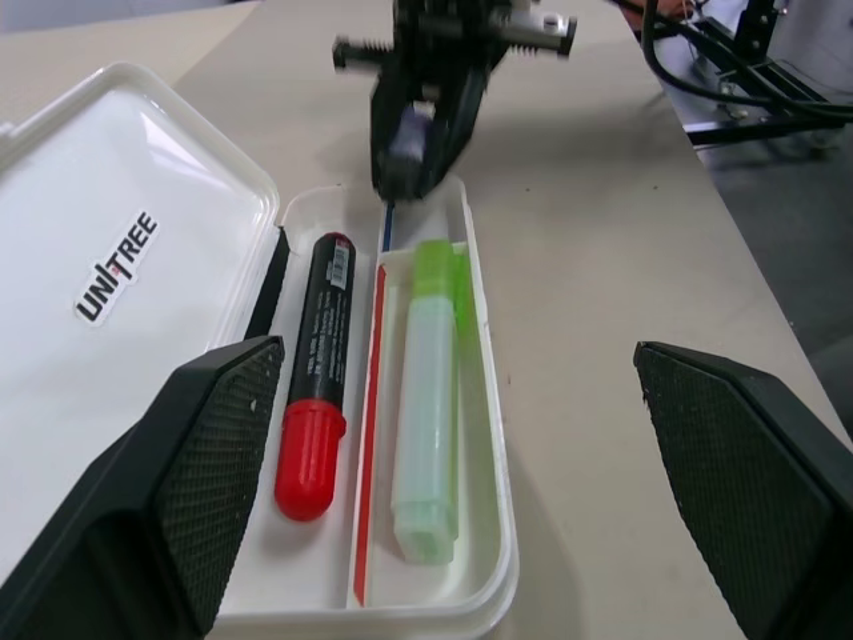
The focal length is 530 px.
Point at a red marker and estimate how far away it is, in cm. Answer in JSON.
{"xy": [315, 379], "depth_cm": 18.3}
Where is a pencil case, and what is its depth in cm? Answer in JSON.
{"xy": [127, 254], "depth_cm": 19.0}
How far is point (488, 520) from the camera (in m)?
0.15
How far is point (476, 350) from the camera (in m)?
0.19
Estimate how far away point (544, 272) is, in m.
0.23
